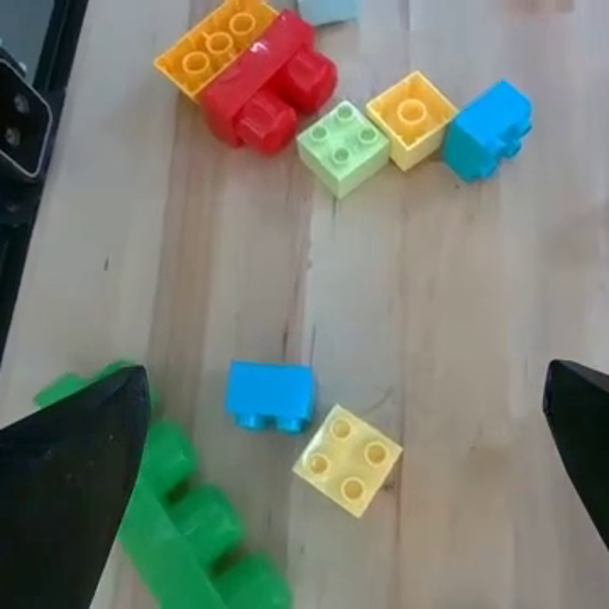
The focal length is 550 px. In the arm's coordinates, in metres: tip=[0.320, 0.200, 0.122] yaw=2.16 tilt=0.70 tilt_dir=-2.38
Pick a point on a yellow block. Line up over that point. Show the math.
Yellow block: at (351, 455)
Spot straight below the gripper: (379, 442)
Error right in the image: about -0.012 m
Error up in the image: about -0.005 m
Image right, in the arm's axes = (cos(yaw), sin(yaw)) = (cos(2.16), sin(2.16)) = (-0.556, 0.831)
Image up, in the arm's axes = (-sin(yaw), cos(yaw)) = (-0.831, -0.556)
Move = error right * image right + error up * image up = -0.012 * (-0.556, 0.831) + (-0.005) * (-0.831, -0.556) = (0.011, -0.007) m
Goal = tip + move = (0.320, 0.200) + (0.011, -0.007) = (0.331, 0.193) m
Distance to move = sqrt(0.011^2 + (-0.007)^2) = 0.013 m
Lined up to begin with (within 0.02 m)? 0.013 < 0.02, so yes
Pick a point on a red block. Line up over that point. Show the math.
Red block: at (274, 85)
Spot straight below the gripper: (379, 442)
Error right in the image: about -0.043 m
Error up in the image: about 0.167 m
Image right, in the arm's axes = (cos(yaw), sin(yaw)) = (cos(2.16), sin(2.16)) = (-0.556, 0.831)
Image up, in the arm's axes = (-sin(yaw), cos(yaw)) = (-0.831, -0.556)
Move = error right * image right + error up * image up = -0.043 * (-0.556, 0.831) + 0.167 * (-0.831, -0.556) = (-0.115, -0.129) m
Goal = tip + move = (0.320, 0.200) + (-0.115, -0.129) = (0.205, 0.071) m
Distance to move = sqrt((-0.115)^2 + (-0.129)^2) = 0.173 m
Lined up to begin with (within 0.02 m)? 0.173 >= 0.02, so no
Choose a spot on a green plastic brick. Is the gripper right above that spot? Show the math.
Green plastic brick: at (342, 144)
Spot straight below the gripper: (379, 442)
Error right in the image: about -0.011 m
Error up in the image: about 0.134 m
Image right, in the arm's axes = (cos(yaw), sin(yaw)) = (cos(2.16), sin(2.16)) = (-0.556, 0.831)
Image up, in the arm's axes = (-sin(yaw), cos(yaw)) = (-0.831, -0.556)
Move = error right * image right + error up * image up = -0.011 * (-0.556, 0.831) + 0.134 * (-0.831, -0.556) = (-0.105, -0.084) m
Goal = tip + move = (0.320, 0.200) + (-0.105, -0.084) = (0.215, 0.116) m
Distance to move = sqrt((-0.105)^2 + (-0.084)^2) = 0.134 m
Lined up (within 0.02 m)? 0.134 >= 0.02, so no
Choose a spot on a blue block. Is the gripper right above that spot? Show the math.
Blue block: at (489, 127)
Spot straight below the gripper: (379, 442)
Error right in the image: about 0.053 m
Error up in the image: about 0.131 m
Image right, in the arm's axes = (cos(yaw), sin(yaw)) = (cos(2.16), sin(2.16)) = (-0.556, 0.831)
Image up, in the arm's axes = (-sin(yaw), cos(yaw)) = (-0.831, -0.556)
Move = error right * image right + error up * image up = 0.053 * (-0.556, 0.831) + 0.131 * (-0.831, -0.556) = (-0.138, -0.029) m
Goal = tip + move = (0.320, 0.200) + (-0.138, -0.029) = (0.182, 0.171) m
Distance to move = sqrt((-0.138)^2 + (-0.029)^2) = 0.141 m
Lined up (within 0.02 m)? 0.141 >= 0.02, so no
